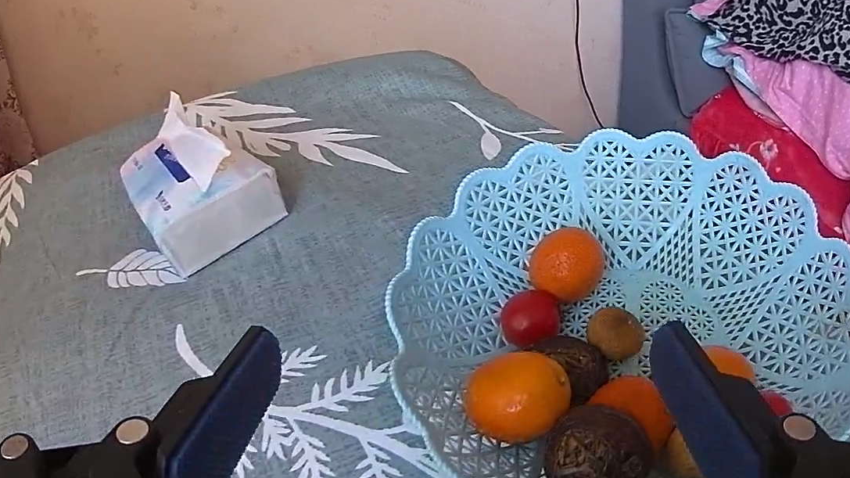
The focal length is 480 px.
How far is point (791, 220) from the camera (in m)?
0.207
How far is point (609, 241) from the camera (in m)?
0.265
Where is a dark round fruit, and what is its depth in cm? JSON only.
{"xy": [597, 451], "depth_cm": 14.1}
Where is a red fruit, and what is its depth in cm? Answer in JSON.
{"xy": [529, 317], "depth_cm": 21.9}
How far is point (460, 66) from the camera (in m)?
0.517
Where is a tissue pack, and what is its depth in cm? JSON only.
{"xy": [201, 193], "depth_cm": 27.2}
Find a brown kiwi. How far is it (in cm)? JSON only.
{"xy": [615, 332], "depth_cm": 20.6}
